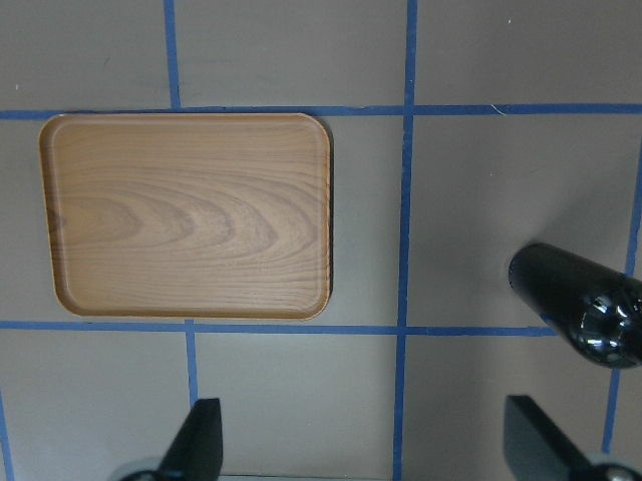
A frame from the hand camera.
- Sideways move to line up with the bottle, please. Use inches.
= 7.5 right
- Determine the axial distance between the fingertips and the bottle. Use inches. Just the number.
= 7.7
